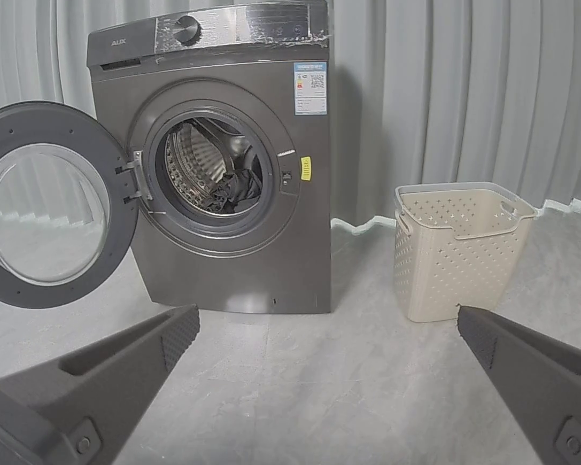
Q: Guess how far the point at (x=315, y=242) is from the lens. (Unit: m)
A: 0.713 m
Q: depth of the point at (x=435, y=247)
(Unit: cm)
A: 63.1 cm
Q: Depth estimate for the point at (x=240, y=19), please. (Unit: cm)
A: 45.0 cm
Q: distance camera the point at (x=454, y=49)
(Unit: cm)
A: 84.4 cm
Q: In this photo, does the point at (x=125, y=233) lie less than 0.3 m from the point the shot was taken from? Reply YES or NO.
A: NO
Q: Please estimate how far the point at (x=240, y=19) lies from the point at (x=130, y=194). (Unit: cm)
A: 48.3 cm
